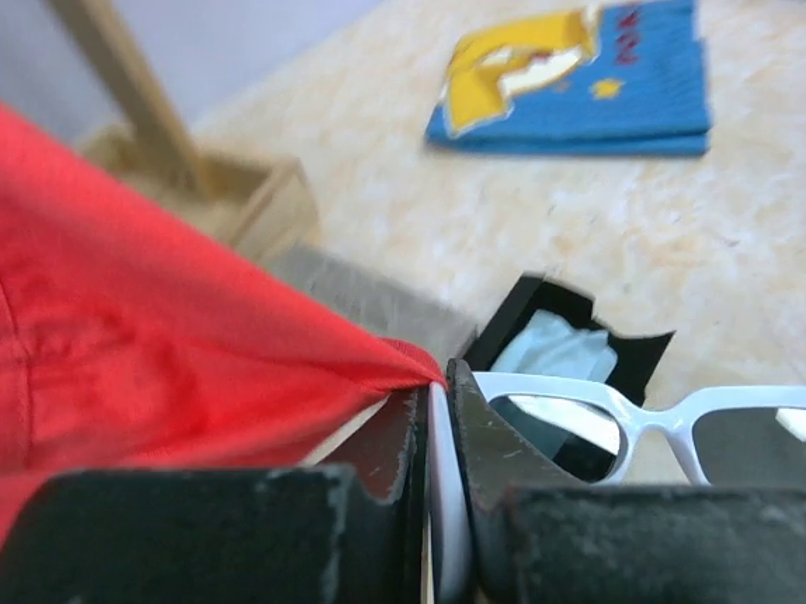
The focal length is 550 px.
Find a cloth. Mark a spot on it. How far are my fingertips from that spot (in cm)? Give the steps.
Where the fingertips would meet: at (440, 375), depth ≈ 14.9 cm
Cloth: at (605, 79), depth ≈ 50.1 cm
Forward = object depth − fingertip depth = 50.1 − 14.9 = 35.2 cm
Right of the fingertips ≈ 15.4 cm
Down from the fingertips ≈ -22.6 cm
Straight-line distance = √(forward² + right² + down²) = √(35.2² + 15.4² + (-22.6)²) = 44.6 cm
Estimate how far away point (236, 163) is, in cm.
44.8
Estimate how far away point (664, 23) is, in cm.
51.1
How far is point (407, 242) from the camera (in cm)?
43.4
